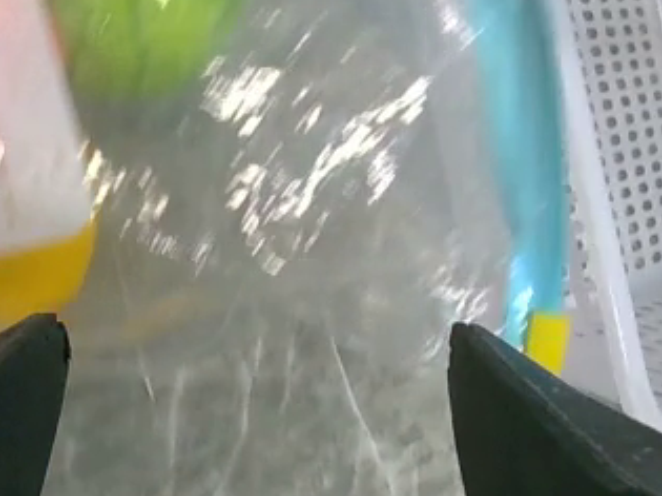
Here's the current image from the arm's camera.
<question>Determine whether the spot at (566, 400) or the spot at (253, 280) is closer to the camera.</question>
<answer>the spot at (566, 400)</answer>
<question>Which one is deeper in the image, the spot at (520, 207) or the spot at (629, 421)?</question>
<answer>the spot at (520, 207)</answer>
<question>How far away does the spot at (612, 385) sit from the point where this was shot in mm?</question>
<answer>271 millimeters</answer>
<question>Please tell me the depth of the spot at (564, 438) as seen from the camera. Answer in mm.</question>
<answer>93 millimeters</answer>
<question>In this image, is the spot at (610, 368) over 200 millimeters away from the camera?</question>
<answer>yes</answer>
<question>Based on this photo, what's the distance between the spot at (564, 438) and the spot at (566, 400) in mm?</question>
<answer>15 millimeters</answer>
